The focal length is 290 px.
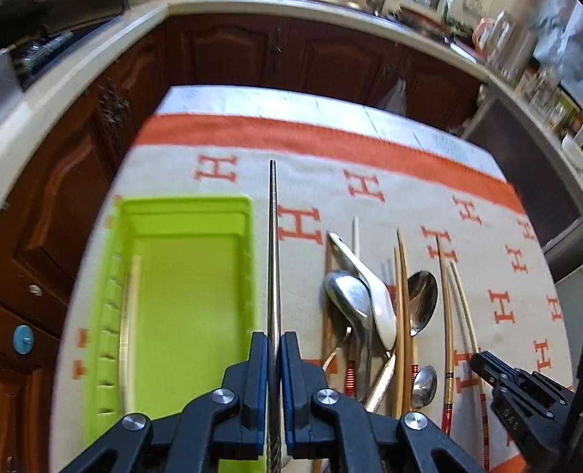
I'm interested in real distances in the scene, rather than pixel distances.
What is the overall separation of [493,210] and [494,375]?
0.310m

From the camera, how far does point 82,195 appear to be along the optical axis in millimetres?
379

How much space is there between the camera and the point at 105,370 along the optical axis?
0.155 metres

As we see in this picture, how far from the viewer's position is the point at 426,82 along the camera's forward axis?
2.690 feet

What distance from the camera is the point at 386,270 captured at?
0.911ft

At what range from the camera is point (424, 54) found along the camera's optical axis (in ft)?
2.387

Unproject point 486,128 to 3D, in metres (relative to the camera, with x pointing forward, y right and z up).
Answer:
(0.812, 0.717, 0.417)

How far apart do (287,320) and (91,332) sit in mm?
154

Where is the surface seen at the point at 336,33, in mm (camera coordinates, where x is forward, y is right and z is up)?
(694, 148, 619)

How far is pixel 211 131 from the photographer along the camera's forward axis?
0.351 meters

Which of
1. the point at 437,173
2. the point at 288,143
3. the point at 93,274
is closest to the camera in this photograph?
the point at 93,274

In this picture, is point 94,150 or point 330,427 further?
point 94,150

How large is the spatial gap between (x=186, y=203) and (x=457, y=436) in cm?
33.4

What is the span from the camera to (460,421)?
198mm

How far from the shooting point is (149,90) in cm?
61.9

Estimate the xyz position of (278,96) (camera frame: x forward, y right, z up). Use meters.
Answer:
(0.440, -0.018, 0.237)

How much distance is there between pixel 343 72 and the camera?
0.811 m

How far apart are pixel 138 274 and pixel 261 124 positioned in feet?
0.858

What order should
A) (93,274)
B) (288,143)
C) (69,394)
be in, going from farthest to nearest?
(288,143) → (93,274) → (69,394)

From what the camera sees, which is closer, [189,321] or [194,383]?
[194,383]

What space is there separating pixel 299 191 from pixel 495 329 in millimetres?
286

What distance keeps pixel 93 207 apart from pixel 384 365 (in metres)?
0.509
